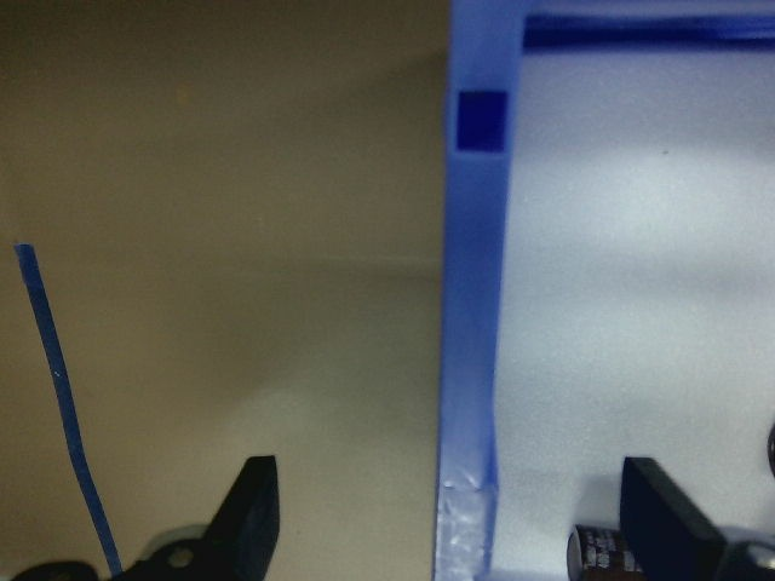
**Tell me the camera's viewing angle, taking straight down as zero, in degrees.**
23

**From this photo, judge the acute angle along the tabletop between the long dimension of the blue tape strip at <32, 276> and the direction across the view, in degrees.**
88

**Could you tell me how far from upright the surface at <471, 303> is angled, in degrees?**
87

